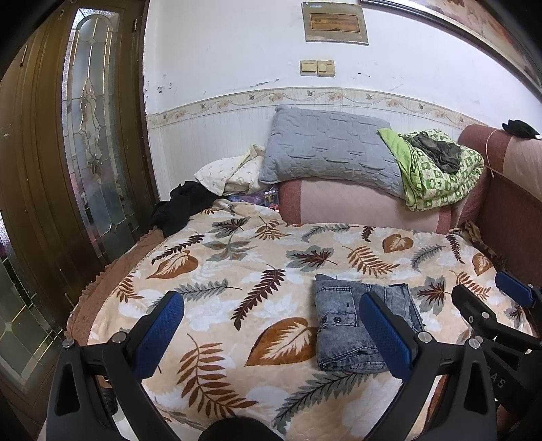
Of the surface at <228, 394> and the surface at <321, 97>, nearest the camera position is the surface at <228, 394>.
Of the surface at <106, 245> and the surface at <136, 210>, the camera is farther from the surface at <136, 210>.
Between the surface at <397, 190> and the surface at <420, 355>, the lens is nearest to the surface at <420, 355>.
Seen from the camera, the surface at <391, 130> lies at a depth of 706 millimetres.
